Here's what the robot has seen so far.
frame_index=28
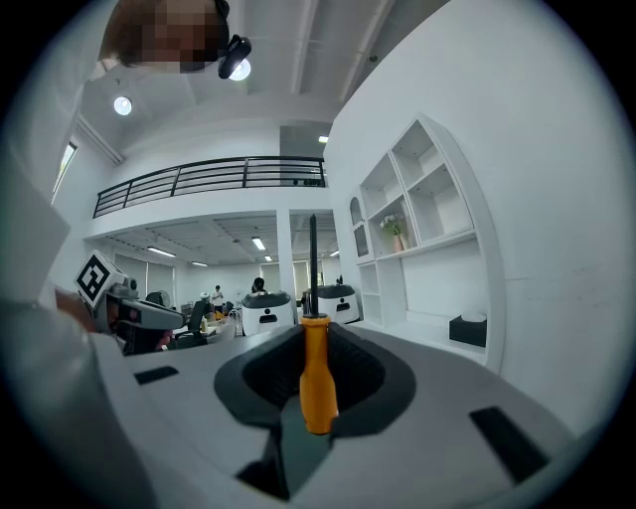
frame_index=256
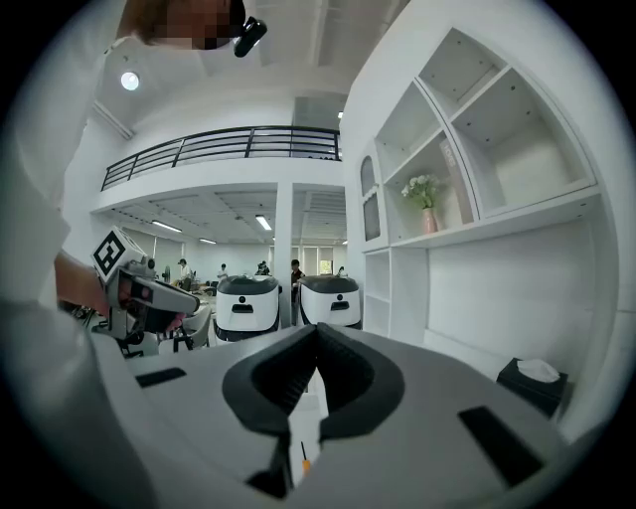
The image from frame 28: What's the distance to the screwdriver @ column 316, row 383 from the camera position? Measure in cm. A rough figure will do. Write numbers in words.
nine centimetres
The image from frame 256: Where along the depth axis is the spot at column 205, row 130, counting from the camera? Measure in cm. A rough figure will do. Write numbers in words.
two hundred seventeen centimetres
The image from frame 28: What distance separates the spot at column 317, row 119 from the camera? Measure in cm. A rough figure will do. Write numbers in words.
two hundred eighty-six centimetres
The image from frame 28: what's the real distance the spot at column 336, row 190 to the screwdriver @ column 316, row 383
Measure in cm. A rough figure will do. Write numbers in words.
two hundred forty-two centimetres
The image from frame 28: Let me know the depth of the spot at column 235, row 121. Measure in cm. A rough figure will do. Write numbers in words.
two hundred fifty-nine centimetres
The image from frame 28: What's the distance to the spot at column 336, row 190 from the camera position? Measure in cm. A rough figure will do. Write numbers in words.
two hundred twenty-four centimetres
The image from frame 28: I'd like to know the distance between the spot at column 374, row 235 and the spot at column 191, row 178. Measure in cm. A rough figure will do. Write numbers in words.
three hundred thirty-eight centimetres
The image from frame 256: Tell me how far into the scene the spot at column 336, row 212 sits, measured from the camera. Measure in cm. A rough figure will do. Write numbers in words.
three hundred thirty-one centimetres
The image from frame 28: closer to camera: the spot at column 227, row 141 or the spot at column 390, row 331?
the spot at column 390, row 331
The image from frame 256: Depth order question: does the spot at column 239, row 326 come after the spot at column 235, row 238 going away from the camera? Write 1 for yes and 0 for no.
0
